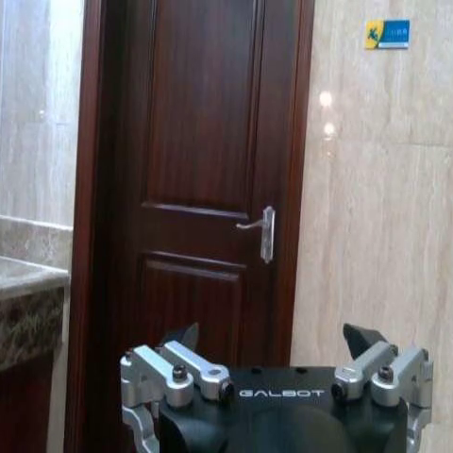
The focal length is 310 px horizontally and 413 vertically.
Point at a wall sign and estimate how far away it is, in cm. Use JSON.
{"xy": [383, 33], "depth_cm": 90.9}
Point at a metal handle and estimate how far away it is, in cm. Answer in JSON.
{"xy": [266, 224], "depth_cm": 106.1}
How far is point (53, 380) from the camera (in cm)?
113.9
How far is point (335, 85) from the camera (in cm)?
93.6
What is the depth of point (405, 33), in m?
0.897
